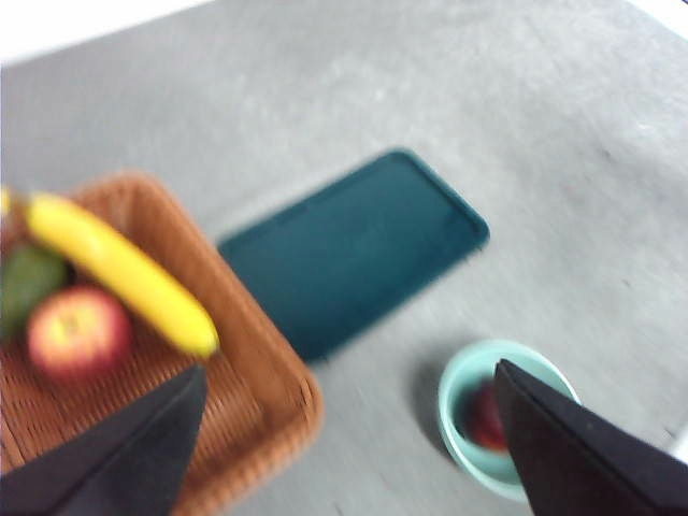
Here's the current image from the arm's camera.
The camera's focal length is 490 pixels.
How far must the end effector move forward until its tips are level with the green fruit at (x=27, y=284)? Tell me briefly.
The axial distance from the jaws to the green fruit at (x=27, y=284) is 0.242 m.
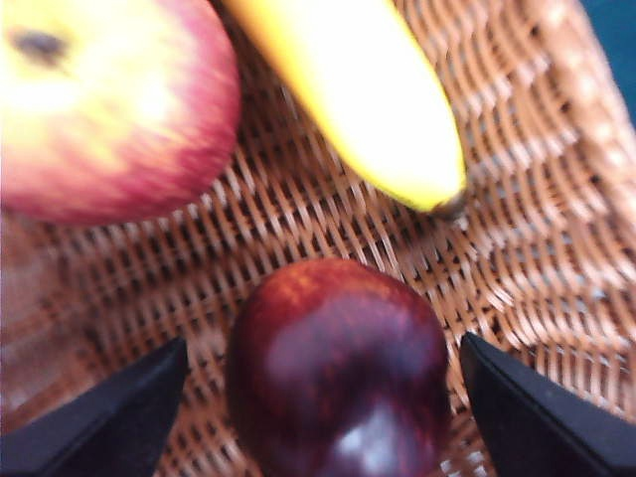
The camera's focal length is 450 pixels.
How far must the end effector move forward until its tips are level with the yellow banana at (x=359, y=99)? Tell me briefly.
The axial distance from the jaws to the yellow banana at (x=359, y=99) is 0.021 m.
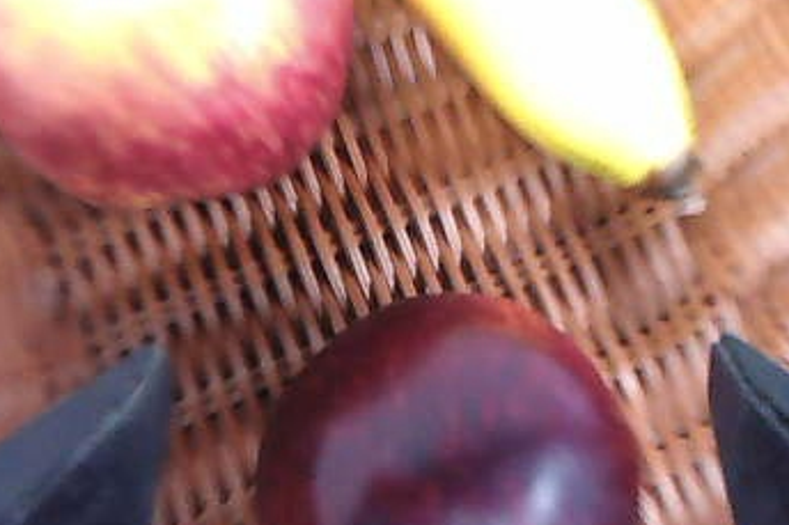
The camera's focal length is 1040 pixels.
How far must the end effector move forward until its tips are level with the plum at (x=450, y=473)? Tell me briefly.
The axial distance from the jaws to the plum at (x=450, y=473) is 0.017 m.
